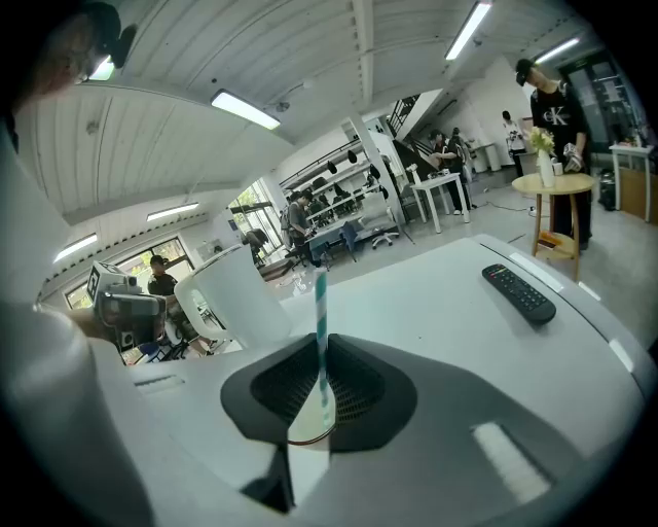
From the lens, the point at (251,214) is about 465 cm away.
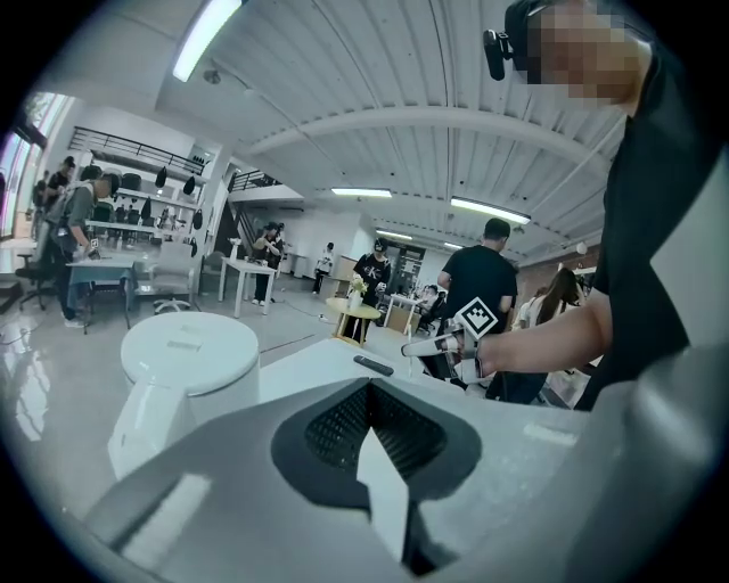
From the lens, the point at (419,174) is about 239 cm away.
